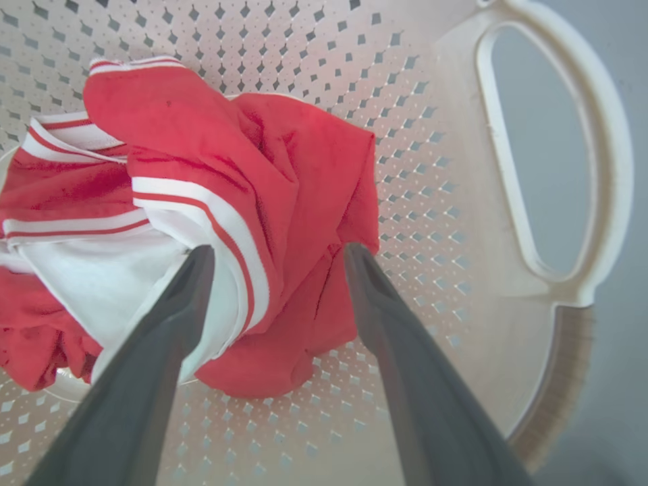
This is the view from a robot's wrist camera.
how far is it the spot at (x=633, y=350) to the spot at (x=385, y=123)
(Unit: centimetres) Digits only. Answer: 35.2
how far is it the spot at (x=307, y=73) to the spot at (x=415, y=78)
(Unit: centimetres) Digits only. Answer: 6.7
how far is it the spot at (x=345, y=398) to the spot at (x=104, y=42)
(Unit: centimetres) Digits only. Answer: 22.6
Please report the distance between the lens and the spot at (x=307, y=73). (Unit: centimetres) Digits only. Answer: 20.2
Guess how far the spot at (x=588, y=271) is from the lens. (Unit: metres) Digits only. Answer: 0.134
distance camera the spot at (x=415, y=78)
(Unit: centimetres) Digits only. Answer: 17.3
